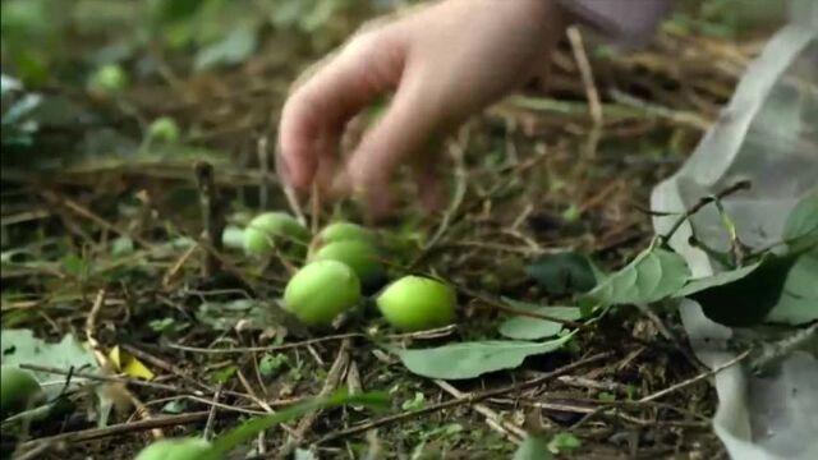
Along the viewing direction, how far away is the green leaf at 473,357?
87.8 cm

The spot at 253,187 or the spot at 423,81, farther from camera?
The spot at 253,187

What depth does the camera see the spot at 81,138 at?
132.7 cm

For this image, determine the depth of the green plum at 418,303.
92.9 cm

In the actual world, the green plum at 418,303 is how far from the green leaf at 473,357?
6.0 cm

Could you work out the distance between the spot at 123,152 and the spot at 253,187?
11.2 cm

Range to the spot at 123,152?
131.3 cm

